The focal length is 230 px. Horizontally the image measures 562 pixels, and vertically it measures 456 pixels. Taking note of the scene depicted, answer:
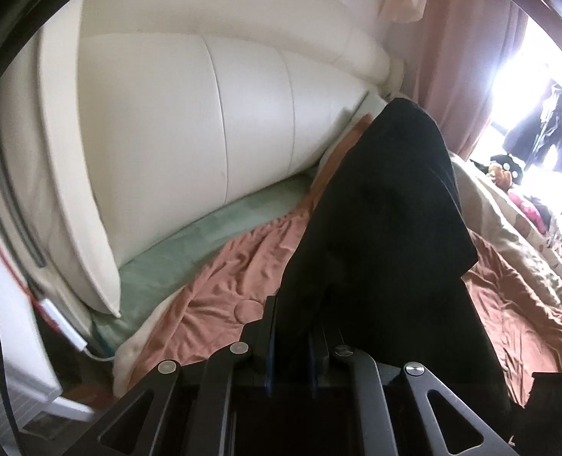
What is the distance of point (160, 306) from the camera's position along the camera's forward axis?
30.6 centimetres

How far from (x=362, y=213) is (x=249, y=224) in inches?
17.51

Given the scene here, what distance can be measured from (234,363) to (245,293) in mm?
322

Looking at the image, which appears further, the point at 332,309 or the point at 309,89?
the point at 309,89

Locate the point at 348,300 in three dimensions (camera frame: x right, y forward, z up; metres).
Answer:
(0.030, 0.099, -0.032)

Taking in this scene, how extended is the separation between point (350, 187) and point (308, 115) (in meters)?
0.559

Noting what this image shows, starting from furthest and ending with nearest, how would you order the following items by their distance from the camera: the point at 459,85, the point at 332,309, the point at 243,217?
the point at 459,85
the point at 243,217
the point at 332,309

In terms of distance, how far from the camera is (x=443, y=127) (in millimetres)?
1134

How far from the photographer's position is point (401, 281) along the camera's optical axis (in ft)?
0.334

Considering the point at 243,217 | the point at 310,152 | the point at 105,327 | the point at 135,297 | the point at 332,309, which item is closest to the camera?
the point at 332,309

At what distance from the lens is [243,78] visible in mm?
373

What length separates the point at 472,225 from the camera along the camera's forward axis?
0.795 meters

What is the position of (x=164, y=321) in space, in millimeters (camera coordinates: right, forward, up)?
(-169, 288, -132)

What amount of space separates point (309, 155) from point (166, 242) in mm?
465

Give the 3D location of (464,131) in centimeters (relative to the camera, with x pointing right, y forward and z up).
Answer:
(113.0, 103.9, 63.1)

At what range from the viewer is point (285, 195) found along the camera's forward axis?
65.6 cm

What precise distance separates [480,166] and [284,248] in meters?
1.903

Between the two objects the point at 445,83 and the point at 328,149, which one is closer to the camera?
the point at 328,149

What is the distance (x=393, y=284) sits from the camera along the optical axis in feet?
0.331

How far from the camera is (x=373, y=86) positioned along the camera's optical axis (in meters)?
0.971

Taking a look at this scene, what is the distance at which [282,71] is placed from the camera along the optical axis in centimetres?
45.0

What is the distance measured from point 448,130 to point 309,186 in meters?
1.152

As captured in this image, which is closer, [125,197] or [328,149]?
[125,197]
